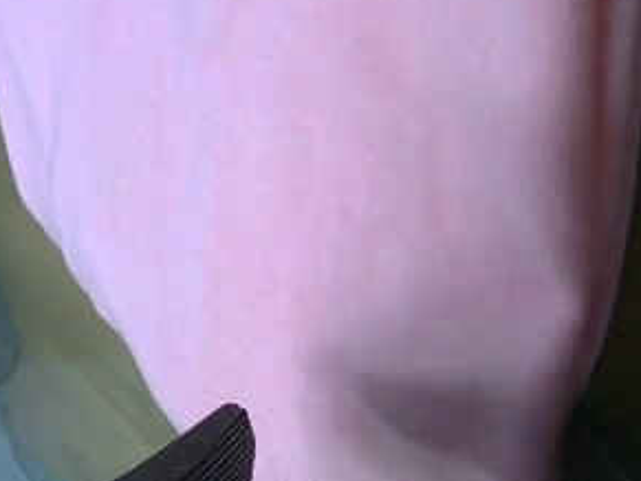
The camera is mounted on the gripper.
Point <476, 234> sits 12 cm from the camera.
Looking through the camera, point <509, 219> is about 12 cm away.
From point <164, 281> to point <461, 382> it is 10 cm.
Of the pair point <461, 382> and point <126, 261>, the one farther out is point <126, 261>.
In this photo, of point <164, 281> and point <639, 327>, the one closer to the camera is point <639, 327>.
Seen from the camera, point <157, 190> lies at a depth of 21 cm.
